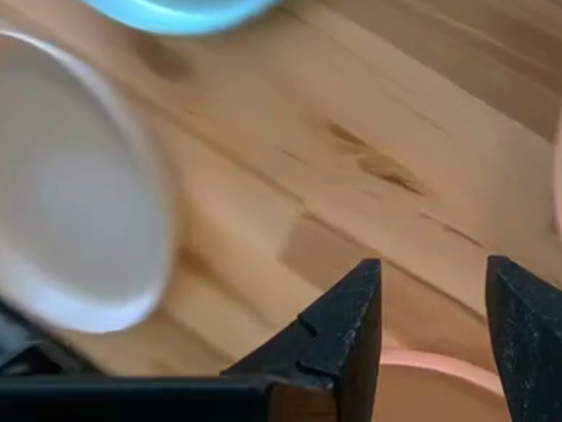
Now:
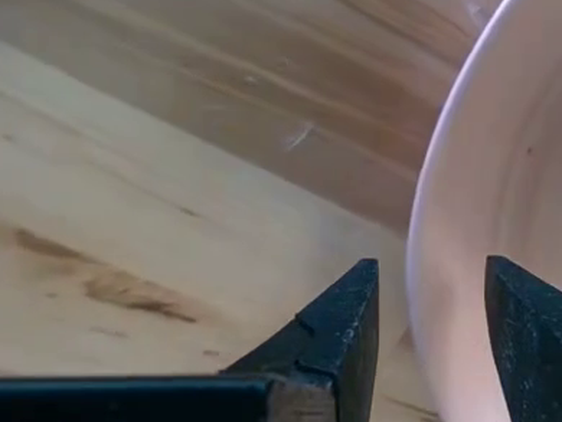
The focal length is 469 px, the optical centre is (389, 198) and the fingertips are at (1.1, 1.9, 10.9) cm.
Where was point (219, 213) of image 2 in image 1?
[446, 123]
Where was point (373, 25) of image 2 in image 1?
[557, 7]
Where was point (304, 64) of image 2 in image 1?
[510, 32]
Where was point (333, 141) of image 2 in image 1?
[518, 79]
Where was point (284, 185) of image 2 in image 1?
[486, 106]
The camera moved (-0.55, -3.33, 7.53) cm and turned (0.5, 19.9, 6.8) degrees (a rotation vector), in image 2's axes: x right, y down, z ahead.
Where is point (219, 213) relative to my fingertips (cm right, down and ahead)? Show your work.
Same point in image 1: (446, 123)
Lens distortion: small
Corrected for the turn = (446, 123) rotated by (-0.5, -19.9, -6.8) degrees = (272, 129)
Disparity in y = 129 - 213 = -84 px
Pixels from centre = 129 - 198 = -69 px
Depth = (focal length * move down - pixels from centre * move ahead) / disparity = (469 * (-3.33) - (-69) * 7.53) / (-84) = (-1561.77 - (-519.57)) / (-84) = -1042.2 / (-84) = 12.4 cm
Right of the camera = (x - centre x) * depth / focal length = (219 - 389) * 12.4 / 469 = -4.5 cm
Down from the camera = (y - centre y) * depth / focal length = (213 - 198) * 12.4 / 469 = 0.4 cm
Offset = (right, down, depth) - fingertips = (-4.5, 0.4, 12.4) - (1.1, 1.9, 10.9) = (-5.6, -1.5, 1.5) cm
Between the fingers? no
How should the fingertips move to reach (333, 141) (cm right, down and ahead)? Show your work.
Same point in image 1: (518, 79)
Lens distortion: small
Corrected for the turn = (518, 79) rotated by (-0.5, -19.9, -6.8) degrees = (338, 82)
Disparity in y = 82 - 141 = -59 px
Pixels from centre = 82 - 198 = -116 px
Depth = (focal length * move down - pixels from centre * move ahead) / disparity = (469 * (-3.33) - (-116) * 7.53) / (-59) = (-1561.77 - (-873.48)) / (-59) = -688.29 / (-59) = 11.7 cm
Right of the camera = (x - centre x) * depth / focal length = (333 - 389) * 11.7 / 469 = -1.4 cm
Down from the camera = (y - centre y) * depth / focal length = (141 - 198) * 11.7 / 469 = -1.4 cm
Offset = (right, down, depth) - fingertips = (-1.4, -1.4, 11.7) - (1.1, 1.9, 10.9) = (-2.5, -3.3, 0.8) cm
Between the fingers? no
